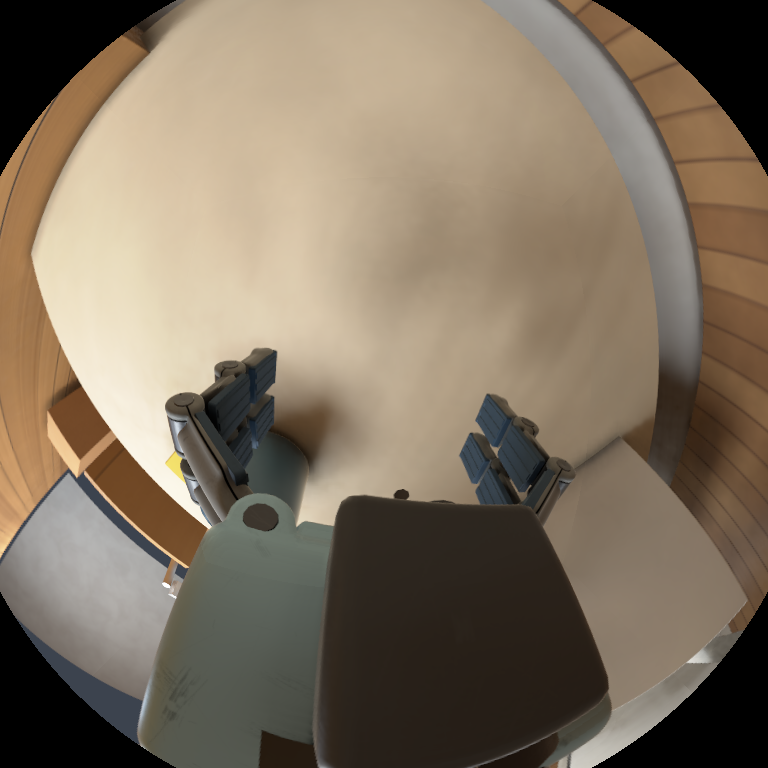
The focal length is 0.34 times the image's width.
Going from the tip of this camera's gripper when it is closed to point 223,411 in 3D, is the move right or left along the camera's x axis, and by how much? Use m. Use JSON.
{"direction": "left", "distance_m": 0.054}

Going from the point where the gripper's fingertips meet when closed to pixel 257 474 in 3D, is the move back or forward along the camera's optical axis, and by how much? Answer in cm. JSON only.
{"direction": "forward", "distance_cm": 4.1}

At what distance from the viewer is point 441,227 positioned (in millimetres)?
174

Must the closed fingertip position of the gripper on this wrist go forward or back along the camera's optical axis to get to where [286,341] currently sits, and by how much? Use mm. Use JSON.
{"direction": "forward", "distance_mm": 60}

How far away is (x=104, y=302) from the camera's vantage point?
0.567 ft

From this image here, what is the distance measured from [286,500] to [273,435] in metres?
0.071

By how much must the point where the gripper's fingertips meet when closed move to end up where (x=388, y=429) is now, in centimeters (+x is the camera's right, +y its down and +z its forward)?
(0.8, 2.9, 9.9)

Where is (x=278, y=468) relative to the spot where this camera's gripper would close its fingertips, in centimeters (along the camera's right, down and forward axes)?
(-8.8, 5.9, 6.0)

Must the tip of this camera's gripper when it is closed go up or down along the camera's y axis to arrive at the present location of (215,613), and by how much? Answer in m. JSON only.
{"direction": "down", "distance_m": 0.021}

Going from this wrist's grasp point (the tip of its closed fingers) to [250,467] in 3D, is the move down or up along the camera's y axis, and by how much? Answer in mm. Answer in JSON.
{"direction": "down", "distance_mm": 55}

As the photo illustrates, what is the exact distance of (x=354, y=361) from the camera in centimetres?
21.9

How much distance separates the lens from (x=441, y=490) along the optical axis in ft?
0.947

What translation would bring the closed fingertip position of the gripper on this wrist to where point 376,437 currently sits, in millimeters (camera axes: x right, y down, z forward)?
(-4, 37, 103)

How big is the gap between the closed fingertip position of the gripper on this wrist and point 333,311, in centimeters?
9.5

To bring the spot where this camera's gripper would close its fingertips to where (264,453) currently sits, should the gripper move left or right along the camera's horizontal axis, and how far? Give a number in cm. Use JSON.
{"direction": "left", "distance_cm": 10.3}

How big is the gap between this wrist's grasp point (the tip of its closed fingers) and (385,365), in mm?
78

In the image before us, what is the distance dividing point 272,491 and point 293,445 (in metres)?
0.066

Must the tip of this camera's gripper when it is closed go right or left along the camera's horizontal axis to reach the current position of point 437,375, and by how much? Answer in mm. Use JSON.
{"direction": "right", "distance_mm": 50}

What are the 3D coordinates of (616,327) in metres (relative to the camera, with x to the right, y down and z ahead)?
(0.258, -0.063, 0.207)

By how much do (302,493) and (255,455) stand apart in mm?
58
